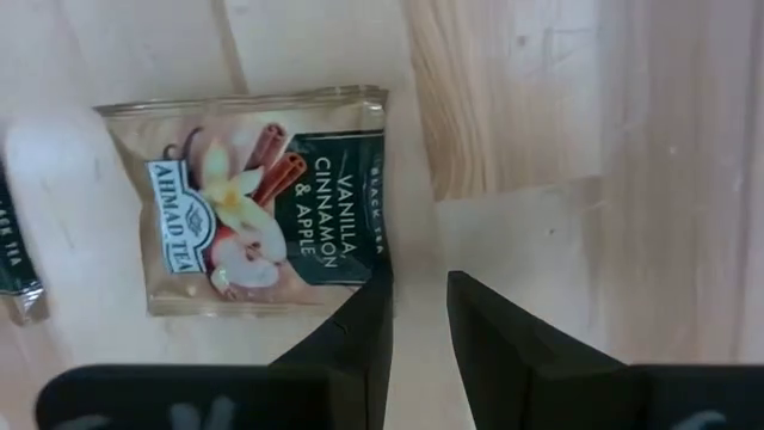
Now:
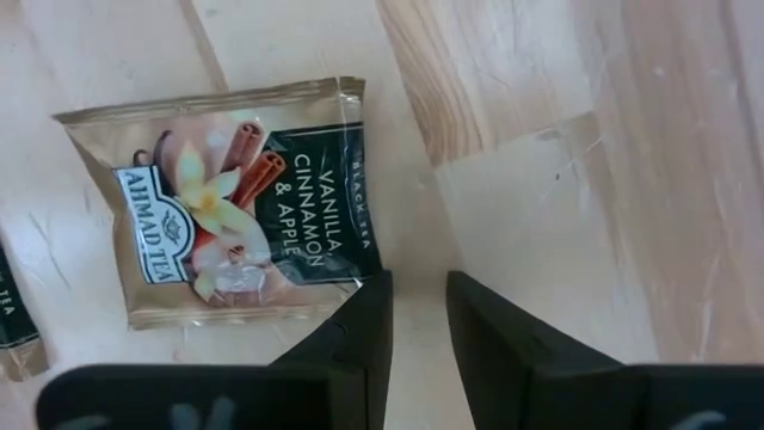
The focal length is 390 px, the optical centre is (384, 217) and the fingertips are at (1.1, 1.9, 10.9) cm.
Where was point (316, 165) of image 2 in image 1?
[336, 169]
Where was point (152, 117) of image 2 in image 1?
[184, 114]
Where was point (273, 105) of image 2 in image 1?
[298, 109]
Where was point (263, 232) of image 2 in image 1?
[280, 230]
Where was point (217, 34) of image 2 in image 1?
[242, 33]
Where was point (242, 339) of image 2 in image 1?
[254, 334]
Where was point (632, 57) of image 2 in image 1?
[648, 131]
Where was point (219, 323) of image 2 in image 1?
[231, 315]
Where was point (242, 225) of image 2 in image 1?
[261, 222]
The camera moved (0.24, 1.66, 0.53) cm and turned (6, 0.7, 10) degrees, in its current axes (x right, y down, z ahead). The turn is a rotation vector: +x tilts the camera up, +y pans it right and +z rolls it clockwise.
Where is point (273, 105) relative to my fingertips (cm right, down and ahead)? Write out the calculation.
In image 1: (298, 109)
Lens distortion: small
With the camera's turn undone = (298, 109) rotated by (-6, -0.7, -10) degrees = (281, 168)
Shift in y = 168 − 105 = 63 px
Pixels from centre = 168 − 217 = -49 px
Depth = (focal length × move down − pixels from centre × move ahead) / shift = (390 × 1.66 − (-49) × 0.53) / 63 = (647.4 − (-25.97)) / 63 = 673.37 / 63 = 10.7 cm
Right of the camera = (x − centre x) × depth / focal length = (273 − 384) × 10.7 / 390 = -3.0 cm
Down from the camera = (y − centre y) × depth / focal length = (105 − 217) × 10.7 / 390 = -3.1 cm
Offset = (right, down, depth) − fingertips = (-3.0, -3.1, 10.7) − (1.1, 1.9, 10.9) = (-4.1, -5.0, -0.2) cm
Between the fingers? no
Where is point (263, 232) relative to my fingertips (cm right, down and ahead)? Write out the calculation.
In image 1: (280, 230)
Lens distortion: small
With the camera's turn undone = (280, 230) rotated by (-6, -0.7, -10) degrees = (281, 290)
Shift in y = 290 − 232 = 58 px
Pixels from centre = 290 − 217 = 73 px
Depth = (focal length × move down − pixels from centre × move ahead) / shift = (390 × 1.66 − 73 × 0.53) / 58 = (647.4 − 38.69) / 58 = 608.71 / 58 = 10.5 cm
Right of the camera = (x − centre x) × depth / focal length = (263 − 384) × 10.5 / 390 = -3.3 cm
Down from the camera = (y − centre y) × depth / focal length = (232 − 217) × 10.5 / 390 = 0.4 cm
Offset = (right, down, depth) − fingertips = (-3.3, 0.4, 10.5) − (1.1, 1.9, 10.9) = (-4.4, -1.5, -0.4) cm
Between the fingers? maybe
